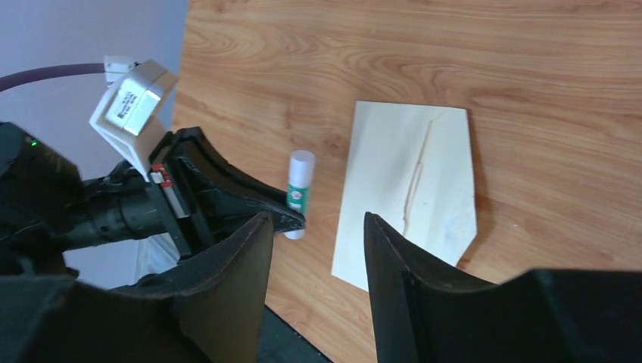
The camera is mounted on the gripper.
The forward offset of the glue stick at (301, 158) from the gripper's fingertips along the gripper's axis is 100 mm.
